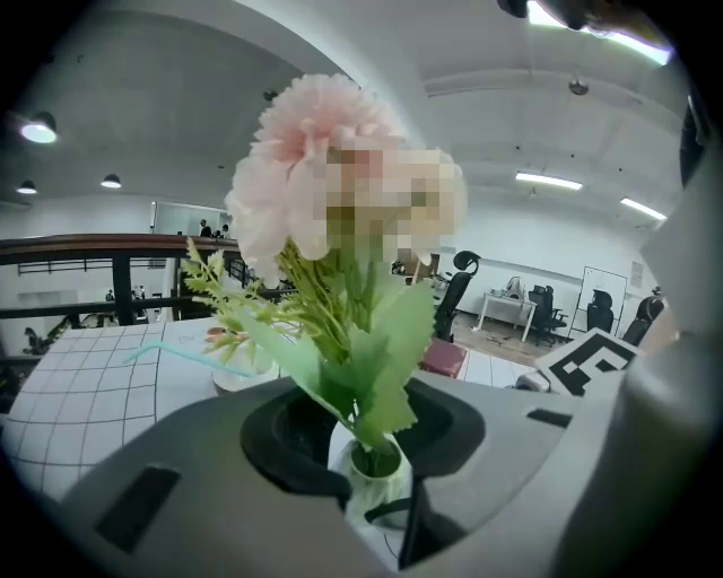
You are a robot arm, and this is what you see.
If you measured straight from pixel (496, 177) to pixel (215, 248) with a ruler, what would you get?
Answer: Close to 4.75 m.
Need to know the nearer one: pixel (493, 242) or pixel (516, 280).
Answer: Should be pixel (516, 280).
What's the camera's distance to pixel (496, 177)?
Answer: I'd say 2.78 m.
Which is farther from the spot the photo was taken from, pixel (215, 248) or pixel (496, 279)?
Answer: Pixel (496, 279) is the farther one.
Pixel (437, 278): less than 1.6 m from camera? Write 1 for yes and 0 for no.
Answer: 0
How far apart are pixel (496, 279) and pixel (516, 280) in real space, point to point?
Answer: Close to 0.65 m.
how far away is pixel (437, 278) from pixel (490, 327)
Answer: Roughly 1.62 m.
